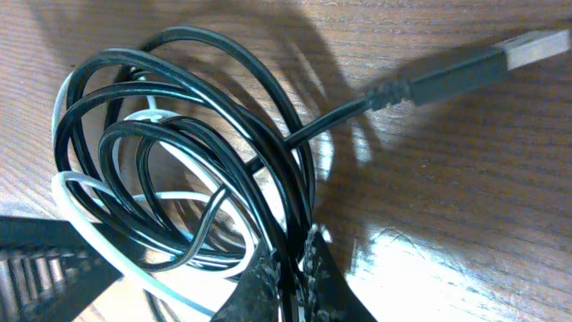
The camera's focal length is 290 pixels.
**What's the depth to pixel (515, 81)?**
It's 3.0 inches away.

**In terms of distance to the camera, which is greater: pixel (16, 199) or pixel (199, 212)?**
Pixel (16, 199) is further away.

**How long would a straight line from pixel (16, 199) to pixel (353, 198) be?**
Around 11.1 inches.

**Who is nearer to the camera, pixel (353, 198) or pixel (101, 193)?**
Pixel (353, 198), it seems.

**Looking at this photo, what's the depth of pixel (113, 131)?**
Close to 4.4 inches.

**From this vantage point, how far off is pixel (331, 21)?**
It's roughly 3.7 inches from the lens.

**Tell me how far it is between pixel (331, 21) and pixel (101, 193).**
roughly 4.8 inches

